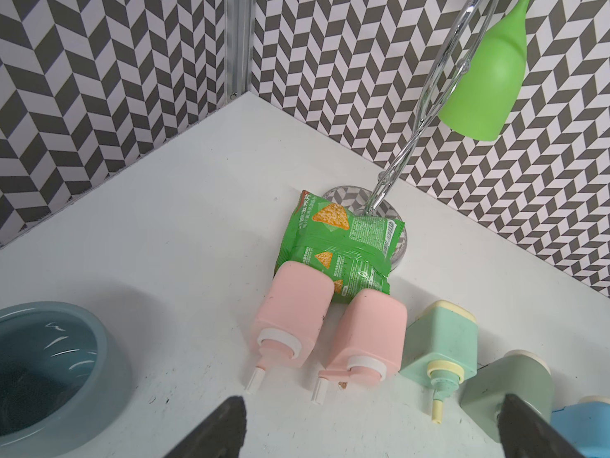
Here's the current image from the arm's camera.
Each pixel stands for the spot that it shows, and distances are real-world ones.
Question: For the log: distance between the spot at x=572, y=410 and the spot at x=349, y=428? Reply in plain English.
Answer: The distance is about 280 mm.

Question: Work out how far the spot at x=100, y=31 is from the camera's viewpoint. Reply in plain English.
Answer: Looks like 336 mm.

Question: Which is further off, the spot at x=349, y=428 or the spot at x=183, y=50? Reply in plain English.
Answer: The spot at x=183, y=50, I'd say.

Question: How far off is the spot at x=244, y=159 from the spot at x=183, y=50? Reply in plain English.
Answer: Roughly 149 mm.

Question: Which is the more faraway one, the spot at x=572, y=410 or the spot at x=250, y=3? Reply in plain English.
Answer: I think the spot at x=250, y=3.

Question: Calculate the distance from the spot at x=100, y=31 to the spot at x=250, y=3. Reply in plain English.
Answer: My estimate is 227 mm.

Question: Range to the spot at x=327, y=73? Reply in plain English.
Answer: 490 mm from the camera.

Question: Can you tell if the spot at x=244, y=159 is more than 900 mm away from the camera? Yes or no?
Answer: No.

